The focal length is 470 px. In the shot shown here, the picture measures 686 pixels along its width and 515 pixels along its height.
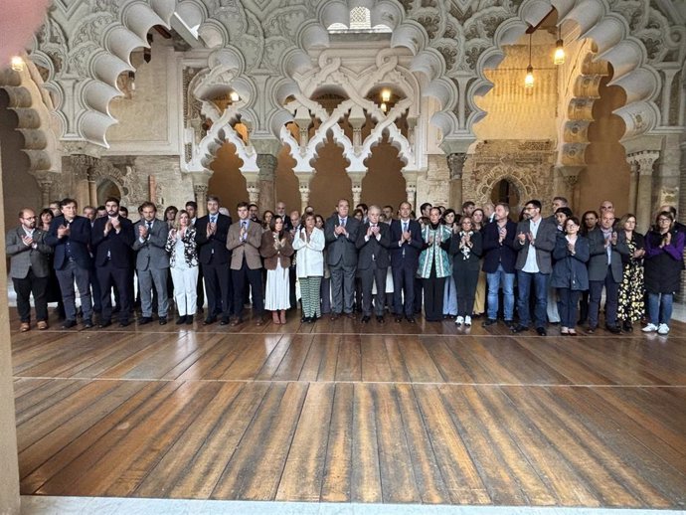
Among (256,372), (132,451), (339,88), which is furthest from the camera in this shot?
(339,88)

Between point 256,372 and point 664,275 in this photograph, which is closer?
point 256,372

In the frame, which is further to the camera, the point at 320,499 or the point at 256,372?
the point at 256,372

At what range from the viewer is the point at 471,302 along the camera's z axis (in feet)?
22.2

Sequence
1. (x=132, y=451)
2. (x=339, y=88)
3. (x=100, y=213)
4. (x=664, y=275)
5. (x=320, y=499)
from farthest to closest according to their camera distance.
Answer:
(x=339, y=88) > (x=100, y=213) > (x=664, y=275) > (x=132, y=451) > (x=320, y=499)

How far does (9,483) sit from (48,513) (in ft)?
1.12

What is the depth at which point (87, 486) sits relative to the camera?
266cm

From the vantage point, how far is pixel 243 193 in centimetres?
1844

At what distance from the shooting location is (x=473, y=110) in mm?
8039

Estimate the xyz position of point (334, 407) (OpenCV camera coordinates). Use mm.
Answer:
(-69, 1214, 3771)

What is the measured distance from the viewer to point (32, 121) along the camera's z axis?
11820 millimetres

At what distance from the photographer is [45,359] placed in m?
5.12

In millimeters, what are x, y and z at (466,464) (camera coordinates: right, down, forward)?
(774, 1296, 2908)

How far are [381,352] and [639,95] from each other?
6856 millimetres

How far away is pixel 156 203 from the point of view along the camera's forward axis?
14117mm

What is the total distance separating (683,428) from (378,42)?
1193 centimetres

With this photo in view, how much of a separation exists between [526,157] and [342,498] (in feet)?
41.4

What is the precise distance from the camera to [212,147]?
45.6ft

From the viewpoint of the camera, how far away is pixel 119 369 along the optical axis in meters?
4.77

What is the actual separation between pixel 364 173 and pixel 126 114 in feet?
24.6

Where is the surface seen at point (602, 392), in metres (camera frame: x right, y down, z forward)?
(2.31, 1.20, 4.13)

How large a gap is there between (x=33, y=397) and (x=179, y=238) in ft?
10.2

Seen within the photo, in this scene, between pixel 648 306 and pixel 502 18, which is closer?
pixel 648 306
